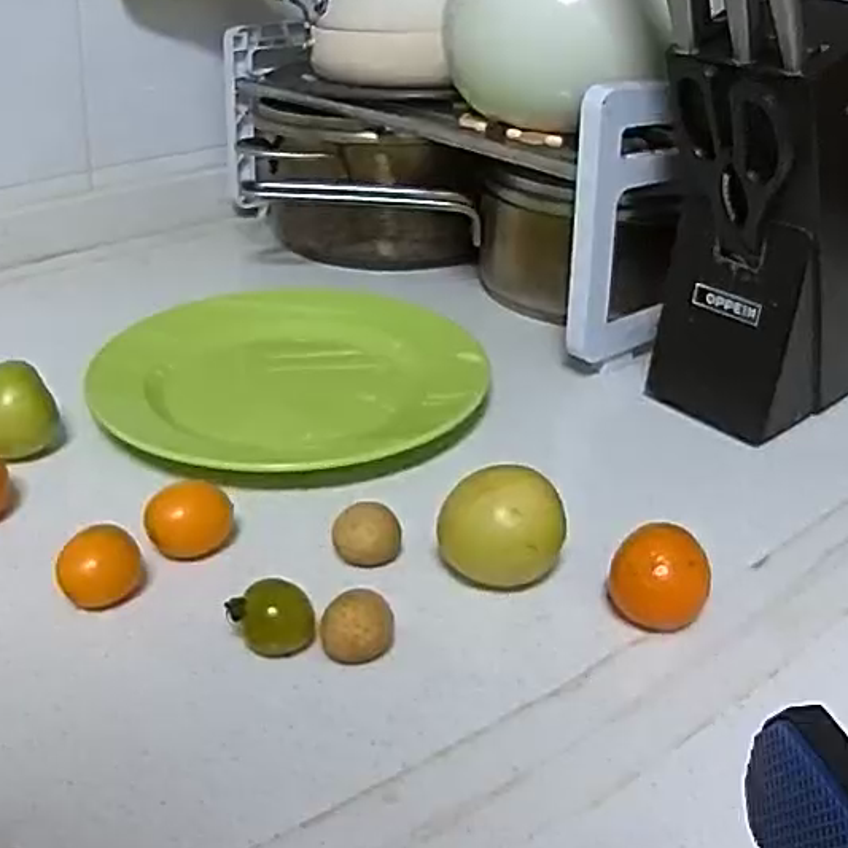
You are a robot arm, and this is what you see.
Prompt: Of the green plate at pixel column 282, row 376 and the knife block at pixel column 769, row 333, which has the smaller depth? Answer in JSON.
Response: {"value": "knife block"}

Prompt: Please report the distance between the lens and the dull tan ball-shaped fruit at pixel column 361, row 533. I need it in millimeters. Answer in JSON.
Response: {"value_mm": 400}

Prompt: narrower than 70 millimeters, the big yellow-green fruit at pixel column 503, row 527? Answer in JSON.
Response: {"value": true}

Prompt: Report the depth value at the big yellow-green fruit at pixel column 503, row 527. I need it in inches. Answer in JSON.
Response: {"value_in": 14.6}

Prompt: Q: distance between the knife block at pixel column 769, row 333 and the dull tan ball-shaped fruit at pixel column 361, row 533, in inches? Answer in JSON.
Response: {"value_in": 9.3}

